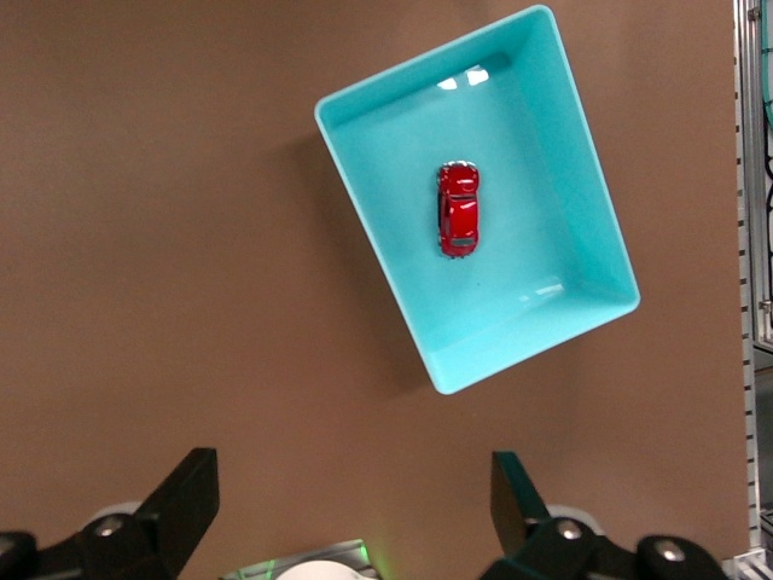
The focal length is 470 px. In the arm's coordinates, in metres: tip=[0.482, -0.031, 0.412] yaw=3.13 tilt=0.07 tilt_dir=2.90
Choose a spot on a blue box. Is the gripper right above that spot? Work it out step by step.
Blue box: pixel (489, 99)
Spot straight below the gripper: (355, 300)
Error right in the picture: about 0.145 m
Error up in the picture: about 0.216 m
Picture right, in the arm's axes = (cos(yaw), sin(yaw)) = (cos(3.13), sin(3.13)) = (-1.000, 0.012)
Picture up, in the arm's axes = (-sin(yaw), cos(yaw)) = (-0.012, -1.000)
Move = error right * picture right + error up * picture up = 0.145 * (-1.000, 0.012) + 0.216 * (-0.012, -1.000) = (-0.148, -0.214) m
Goal = tip + move = (0.482, -0.031) + (-0.148, -0.214) = (0.334, -0.245) m
Distance to move = sqrt((-0.148)^2 + (-0.214)^2) = 0.260 m
Lined up (within 0.02 m)? 0.260 >= 0.02, so no
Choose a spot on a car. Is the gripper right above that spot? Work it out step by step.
Car: pixel (460, 228)
Spot straight below the gripper: (355, 300)
Error right in the picture: about 0.108 m
Error up in the picture: about 0.080 m
Picture right, in the arm's axes = (cos(yaw), sin(yaw)) = (cos(3.13), sin(3.13)) = (-1.000, 0.012)
Picture up, in the arm's axes = (-sin(yaw), cos(yaw)) = (-0.012, -1.000)
Move = error right * picture right + error up * picture up = 0.108 * (-1.000, 0.012) + 0.080 * (-0.012, -1.000) = (-0.109, -0.079) m
Goal = tip + move = (0.482, -0.031) + (-0.109, -0.079) = (0.373, -0.110) m
Distance to move = sqrt((-0.109)^2 + (-0.079)^2) = 0.135 m
Lined up (within 0.02 m)? 0.135 >= 0.02, so no
